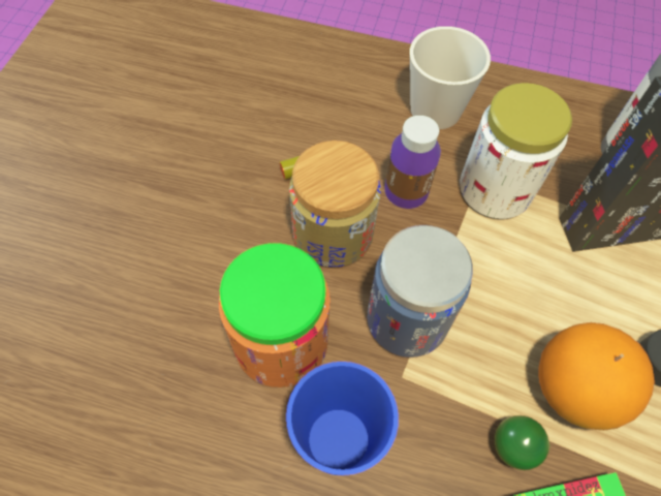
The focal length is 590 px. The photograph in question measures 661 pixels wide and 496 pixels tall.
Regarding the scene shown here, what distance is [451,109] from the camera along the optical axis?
0.584 metres

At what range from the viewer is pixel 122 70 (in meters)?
0.649

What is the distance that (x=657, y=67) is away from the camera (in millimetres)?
508

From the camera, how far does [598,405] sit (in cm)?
42.0

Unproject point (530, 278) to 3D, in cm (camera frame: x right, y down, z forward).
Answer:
(18.1, 2.8, 53.7)

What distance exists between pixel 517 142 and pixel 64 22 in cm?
53.3

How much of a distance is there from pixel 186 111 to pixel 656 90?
1.428ft

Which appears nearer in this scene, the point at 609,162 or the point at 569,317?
the point at 609,162

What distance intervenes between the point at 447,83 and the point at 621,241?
8.53 inches

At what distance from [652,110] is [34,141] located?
1.828 feet

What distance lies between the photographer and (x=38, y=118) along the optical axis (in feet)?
2.016

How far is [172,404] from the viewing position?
1.563 feet

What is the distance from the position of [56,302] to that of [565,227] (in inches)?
18.37

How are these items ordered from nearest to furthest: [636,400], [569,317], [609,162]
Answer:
[636,400], [609,162], [569,317]

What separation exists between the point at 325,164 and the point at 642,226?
29.0 centimetres

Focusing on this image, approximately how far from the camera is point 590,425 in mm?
435

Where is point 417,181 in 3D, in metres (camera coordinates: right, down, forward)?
(0.078, -0.060, 0.530)

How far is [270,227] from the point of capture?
557mm

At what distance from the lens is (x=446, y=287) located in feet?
1.347

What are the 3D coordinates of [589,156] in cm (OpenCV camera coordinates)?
(26.4, -9.3, 60.5)

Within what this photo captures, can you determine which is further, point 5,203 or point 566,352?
point 5,203

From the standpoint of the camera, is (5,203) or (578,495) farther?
(5,203)

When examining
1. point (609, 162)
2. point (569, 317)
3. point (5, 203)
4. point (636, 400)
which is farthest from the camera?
point (5, 203)
